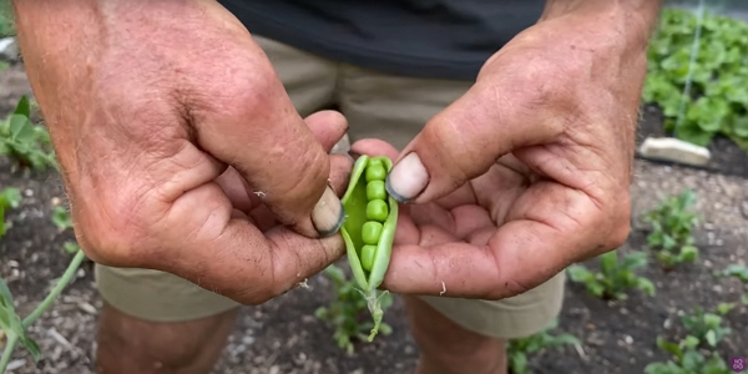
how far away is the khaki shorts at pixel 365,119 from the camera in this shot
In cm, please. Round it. The range from the camera to the khaki shorts at pixel 365,119 is 120 cm.
